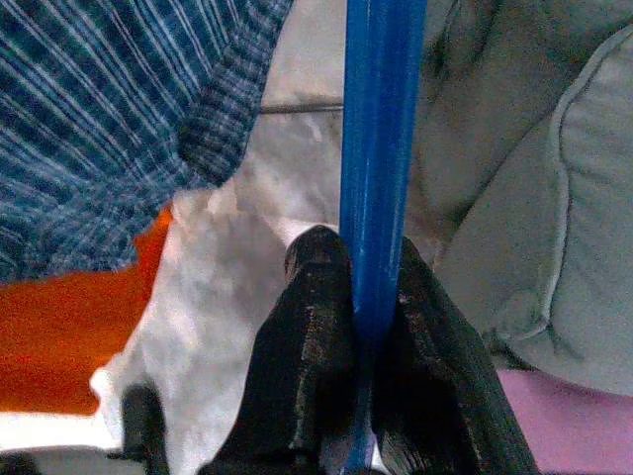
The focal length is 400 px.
Q: Which one is less deep in the scene, pixel (393, 241) or pixel (182, 366)? Answer in a sentence.
A: Of the two, pixel (393, 241) and pixel (182, 366), the one nearest the camera is pixel (393, 241).
Q: For this image, determine the depth of pixel (229, 385). No need to be exact. Answer in a sentence.
A: From the viewpoint of this photo, pixel (229, 385) is 68 centimetres away.
Q: Not the pixel distance, the real one: how far is pixel (229, 385) from pixel (194, 427)? No need to be exact. Answer in a sentence.
A: The direct distance between pixel (229, 385) and pixel (194, 427) works out to 9 centimetres.
Q: need distance pixel (393, 241) to pixel (105, 397)
No need to be exact. Answer in a sentence.
A: Pixel (393, 241) and pixel (105, 397) sit about 79 centimetres from each other.
Q: Range to pixel (384, 211)? No need to be exact. Answer in a sentence.
A: From the viewpoint of this photo, pixel (384, 211) is 6 centimetres away.
